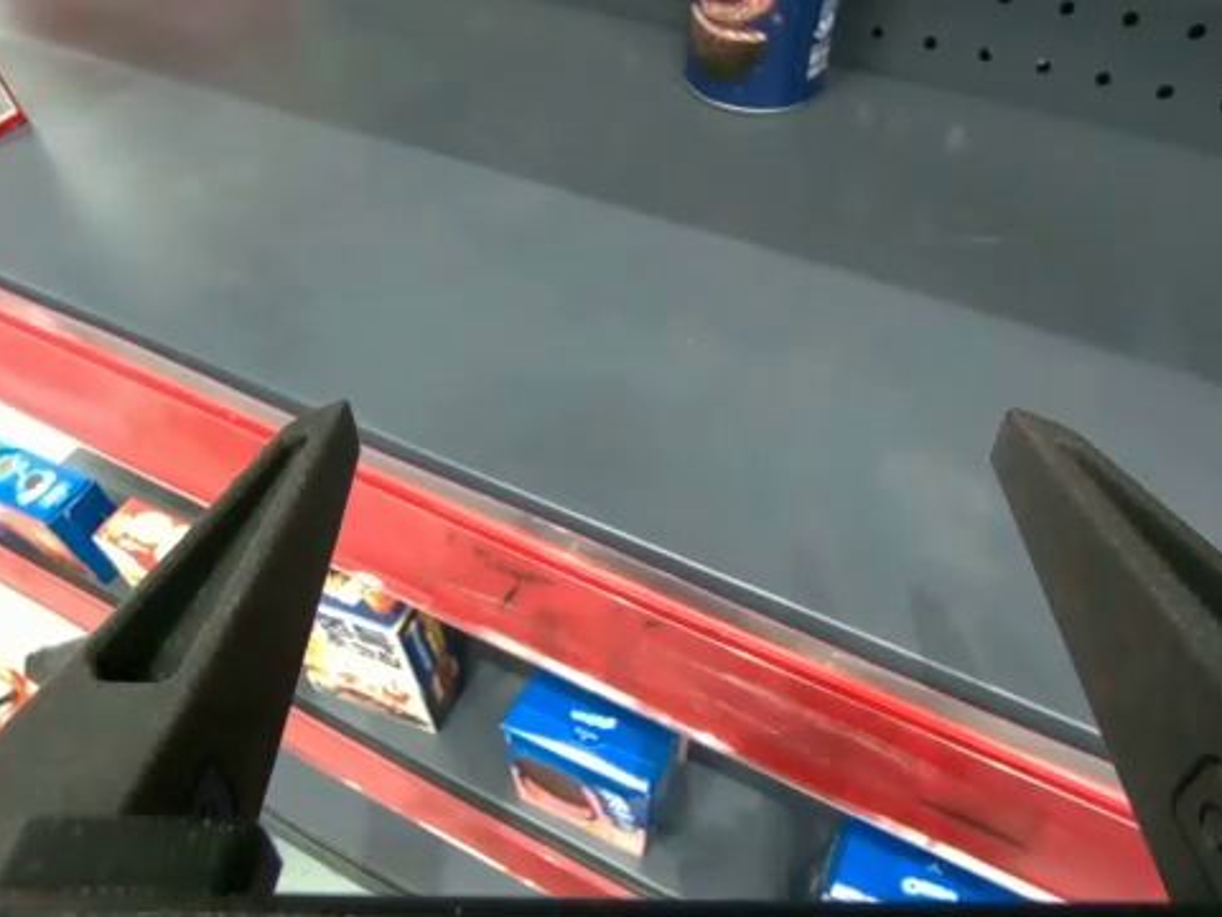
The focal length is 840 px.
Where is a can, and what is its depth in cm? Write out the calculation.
Location: (759, 39)
Endpoints: (688, 56), (828, 56)
Apparent size = 828 − 688 = 140 px
Real size ≈ 6.4 cm
Distance = focal length × real size / apparent size = 840 × 6.4 / 140 = 38.4 cm
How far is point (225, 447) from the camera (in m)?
0.28
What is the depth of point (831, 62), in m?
0.41
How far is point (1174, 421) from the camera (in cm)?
27.8
